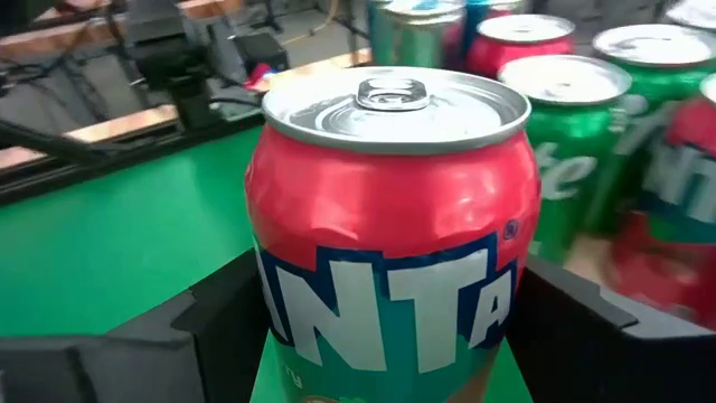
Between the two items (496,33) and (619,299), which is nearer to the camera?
(619,299)

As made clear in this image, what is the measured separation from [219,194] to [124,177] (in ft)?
0.501

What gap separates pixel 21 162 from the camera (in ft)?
1.566

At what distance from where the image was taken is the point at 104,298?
0.320 m

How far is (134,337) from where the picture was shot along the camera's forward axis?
0.056 m

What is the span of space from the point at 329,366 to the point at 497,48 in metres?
0.219

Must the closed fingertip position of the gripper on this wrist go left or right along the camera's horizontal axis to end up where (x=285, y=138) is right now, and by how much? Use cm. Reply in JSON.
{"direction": "left", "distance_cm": 2.4}

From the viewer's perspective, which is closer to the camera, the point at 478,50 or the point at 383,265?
the point at 383,265

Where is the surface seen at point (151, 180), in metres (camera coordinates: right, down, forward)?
(-0.257, -0.023, 0.456)

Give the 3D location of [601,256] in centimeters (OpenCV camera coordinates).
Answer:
(16.2, 3.8, 23.7)

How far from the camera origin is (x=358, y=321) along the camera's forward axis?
68mm

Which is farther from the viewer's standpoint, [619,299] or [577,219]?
[577,219]

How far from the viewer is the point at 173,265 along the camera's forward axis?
1.121ft

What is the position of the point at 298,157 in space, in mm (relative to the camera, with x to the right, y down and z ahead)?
(-10, -8, 66)

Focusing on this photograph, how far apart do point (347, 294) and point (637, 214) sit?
0.624 ft

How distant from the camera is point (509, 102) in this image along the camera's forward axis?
78 mm

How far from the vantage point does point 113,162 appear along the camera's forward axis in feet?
1.541

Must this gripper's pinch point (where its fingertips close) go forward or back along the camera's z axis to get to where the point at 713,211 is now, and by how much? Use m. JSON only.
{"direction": "forward", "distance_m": 0.043}

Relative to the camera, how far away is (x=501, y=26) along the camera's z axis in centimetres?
24.0

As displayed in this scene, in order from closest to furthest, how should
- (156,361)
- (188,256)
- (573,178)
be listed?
(156,361), (573,178), (188,256)

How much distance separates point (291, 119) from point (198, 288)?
0.129ft

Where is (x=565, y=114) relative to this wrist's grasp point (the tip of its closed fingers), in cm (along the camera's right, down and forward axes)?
(8.3, -5.6, 5.2)

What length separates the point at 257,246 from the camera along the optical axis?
0.079 m

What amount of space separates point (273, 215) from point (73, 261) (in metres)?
0.401

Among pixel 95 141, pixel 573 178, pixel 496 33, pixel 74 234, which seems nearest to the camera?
pixel 573 178

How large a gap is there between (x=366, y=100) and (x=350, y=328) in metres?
0.047

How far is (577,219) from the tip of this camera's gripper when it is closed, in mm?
150
